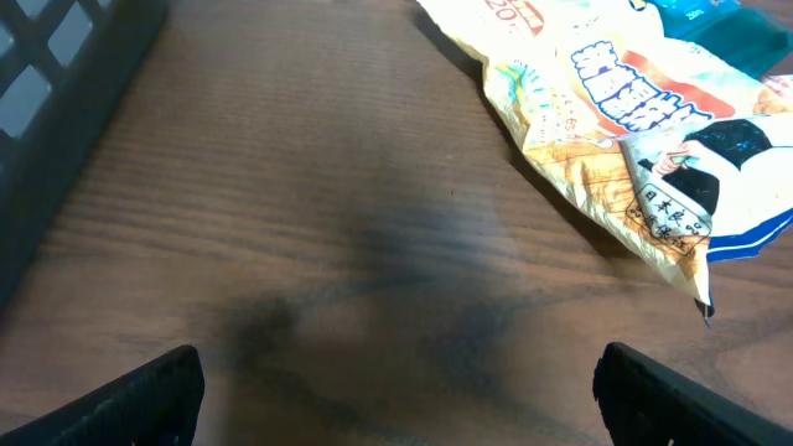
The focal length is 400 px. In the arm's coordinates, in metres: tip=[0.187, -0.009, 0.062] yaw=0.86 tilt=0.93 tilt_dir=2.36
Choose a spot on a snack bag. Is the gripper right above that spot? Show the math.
Snack bag: at (620, 112)
Spot straight below the gripper: (379, 389)
Offset right in the image ≈ 0.112 m
Offset up in the image ≈ 0.124 m
Image right, in the arm's axes = (cos(yaw), sin(yaw)) = (cos(0.86), sin(0.86)) = (0.652, 0.758)
Image up, in the arm's axes = (-sin(yaw), cos(yaw)) = (-0.758, 0.652)
Move = offset right × image right + offset up × image up = 0.112 × (0.652, 0.758) + 0.124 × (-0.758, 0.652) = (-0.021, 0.166) m
Goal = tip + move = (0.187, -0.009) + (-0.021, 0.166) = (0.166, 0.157) m
Distance to move = √((-0.021)² + 0.166²) = 0.167 m
Lined up (within 0.02 m)? 0.167 ≥ 0.02, so no
